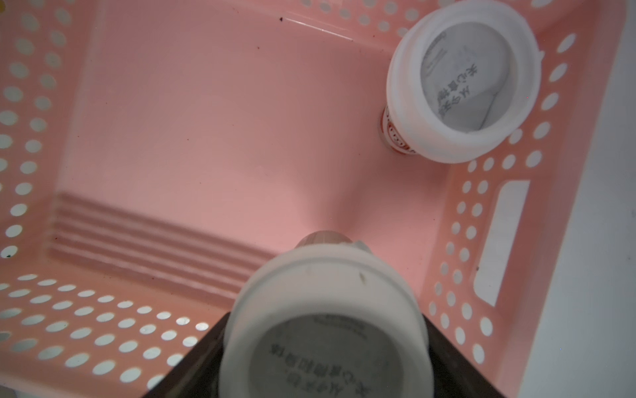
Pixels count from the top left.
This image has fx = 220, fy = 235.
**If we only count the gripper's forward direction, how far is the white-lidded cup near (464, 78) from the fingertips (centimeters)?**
7

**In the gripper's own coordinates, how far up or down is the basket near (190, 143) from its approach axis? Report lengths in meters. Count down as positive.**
-0.04

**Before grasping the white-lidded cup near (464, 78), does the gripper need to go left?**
no

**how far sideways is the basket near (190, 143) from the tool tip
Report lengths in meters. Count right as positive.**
-0.11

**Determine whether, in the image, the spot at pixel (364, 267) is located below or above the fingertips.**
above

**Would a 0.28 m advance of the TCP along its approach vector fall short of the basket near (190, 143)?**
no

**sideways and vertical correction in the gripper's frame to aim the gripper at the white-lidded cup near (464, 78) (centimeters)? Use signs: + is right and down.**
(7, -9)

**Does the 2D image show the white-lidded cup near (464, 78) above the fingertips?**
yes

